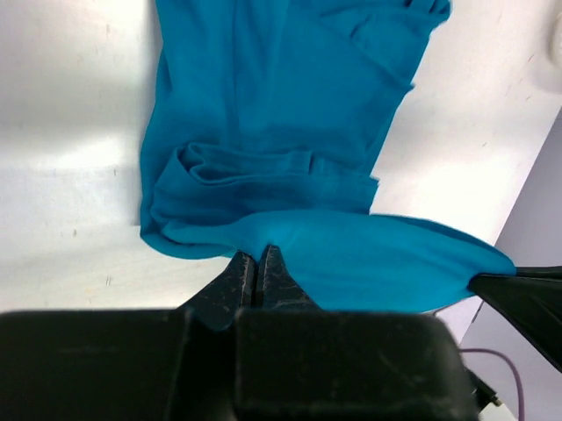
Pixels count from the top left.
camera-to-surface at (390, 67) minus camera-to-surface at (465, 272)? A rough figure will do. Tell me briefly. Looks like 6 cm.
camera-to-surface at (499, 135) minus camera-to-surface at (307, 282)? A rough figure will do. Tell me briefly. Looks like 28 cm.
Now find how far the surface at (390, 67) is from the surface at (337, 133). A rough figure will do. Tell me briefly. Just about 7 cm.
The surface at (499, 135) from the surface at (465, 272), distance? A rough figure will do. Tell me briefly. approx 30 cm
